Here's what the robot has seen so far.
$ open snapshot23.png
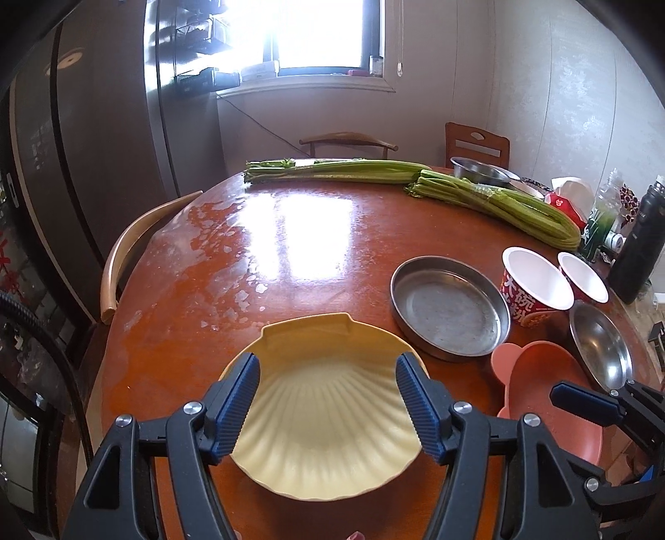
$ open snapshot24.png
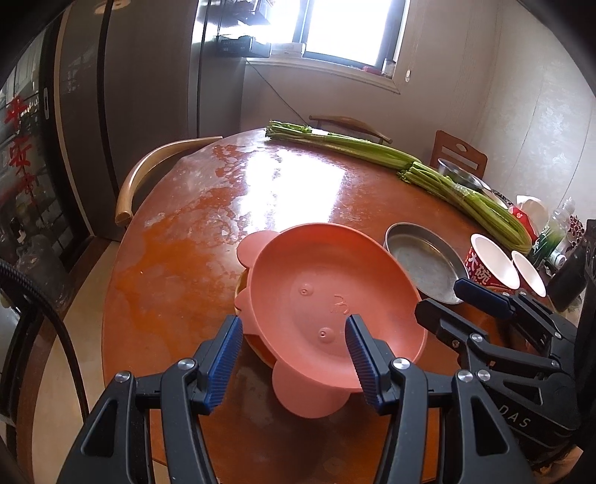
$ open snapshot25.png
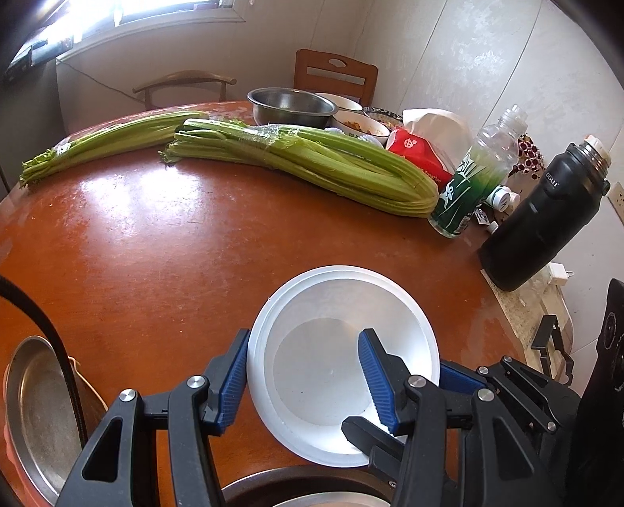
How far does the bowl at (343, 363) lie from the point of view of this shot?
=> around 145 mm
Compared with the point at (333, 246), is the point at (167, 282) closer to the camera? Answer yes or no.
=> yes
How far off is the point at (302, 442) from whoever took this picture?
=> around 83 mm
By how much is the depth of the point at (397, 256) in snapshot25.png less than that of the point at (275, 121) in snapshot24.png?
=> 224 mm
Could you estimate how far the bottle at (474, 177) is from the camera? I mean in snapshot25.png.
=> around 259 mm
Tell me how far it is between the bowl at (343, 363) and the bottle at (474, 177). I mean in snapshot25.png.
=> around 284 mm
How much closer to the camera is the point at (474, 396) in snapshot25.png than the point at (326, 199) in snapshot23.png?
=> 382 mm
